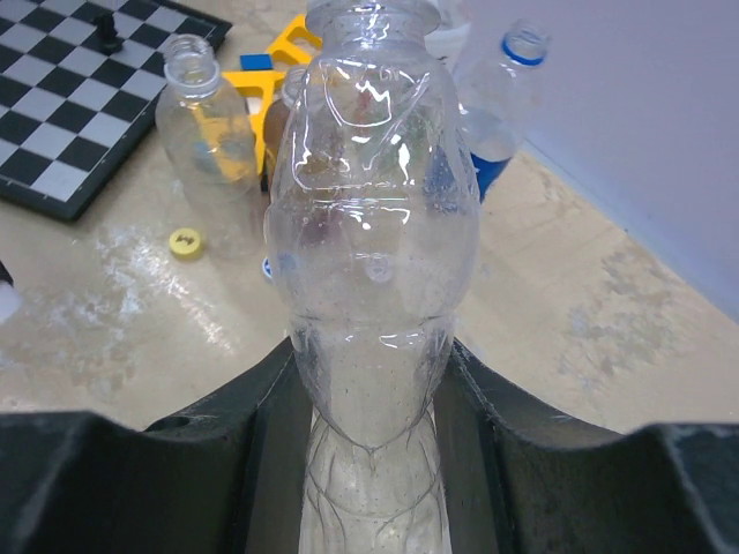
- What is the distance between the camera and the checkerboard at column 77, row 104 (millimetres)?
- 458 millimetres
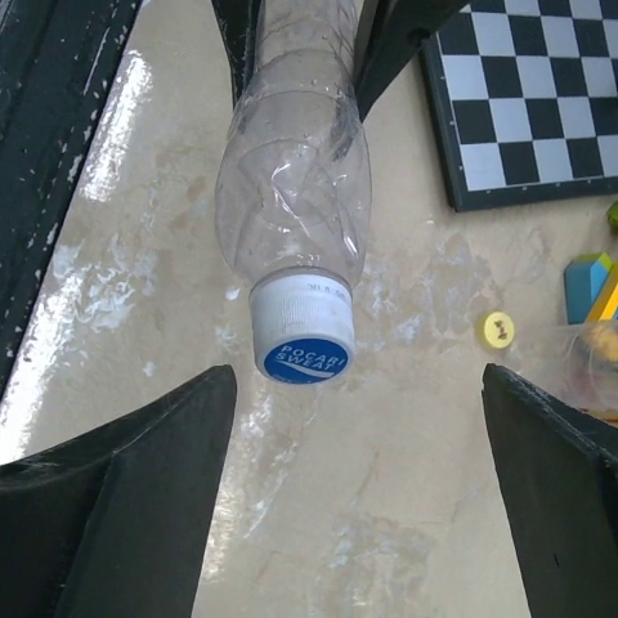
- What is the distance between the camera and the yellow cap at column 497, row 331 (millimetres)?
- 398 millimetres
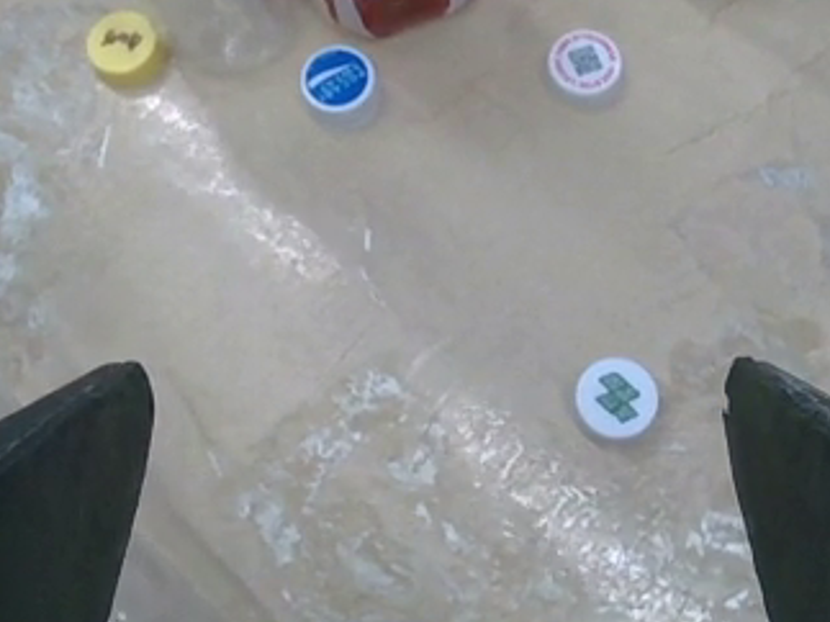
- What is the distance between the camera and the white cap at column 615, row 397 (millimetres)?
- 353 millimetres
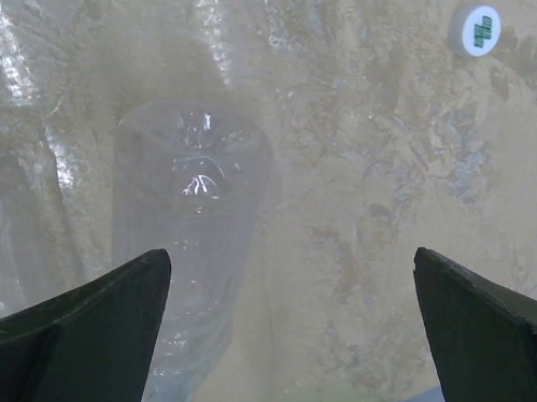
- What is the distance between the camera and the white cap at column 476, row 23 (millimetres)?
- 250 millimetres
